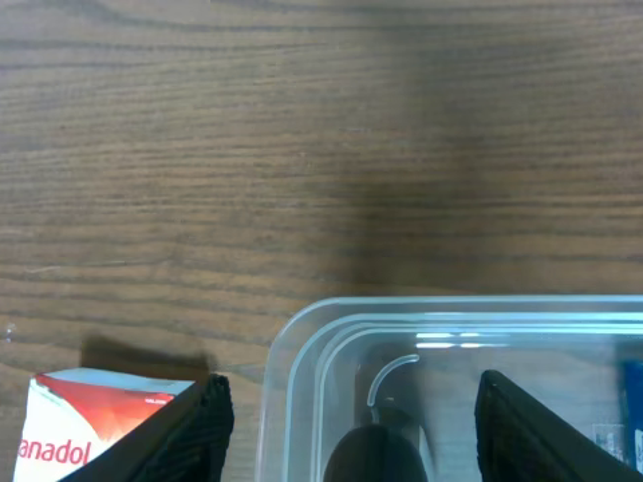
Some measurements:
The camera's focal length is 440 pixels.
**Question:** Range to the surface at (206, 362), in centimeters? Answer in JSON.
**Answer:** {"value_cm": 21.4}

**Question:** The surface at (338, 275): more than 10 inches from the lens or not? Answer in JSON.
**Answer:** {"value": false}

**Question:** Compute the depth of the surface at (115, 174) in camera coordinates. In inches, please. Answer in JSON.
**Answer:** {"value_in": 9.8}

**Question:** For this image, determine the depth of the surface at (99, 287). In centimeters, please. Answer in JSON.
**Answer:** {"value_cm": 23.3}

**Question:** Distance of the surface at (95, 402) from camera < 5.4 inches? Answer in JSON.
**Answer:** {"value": false}

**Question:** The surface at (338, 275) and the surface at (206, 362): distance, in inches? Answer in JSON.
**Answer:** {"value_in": 3.0}

